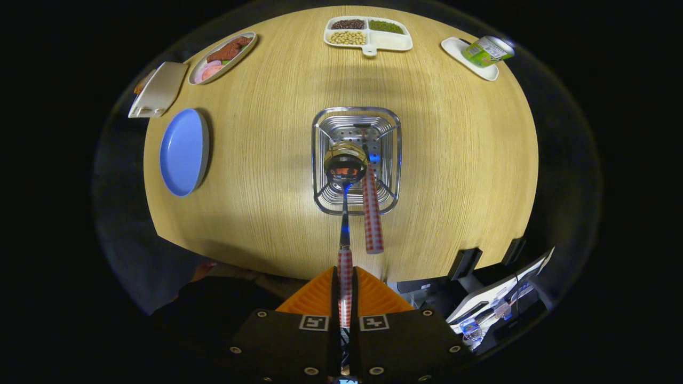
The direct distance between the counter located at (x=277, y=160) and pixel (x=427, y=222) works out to 10.0 in.
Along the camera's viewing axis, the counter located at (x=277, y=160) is 9.4 in out.
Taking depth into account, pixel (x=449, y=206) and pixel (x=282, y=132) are 11.3 in apart.
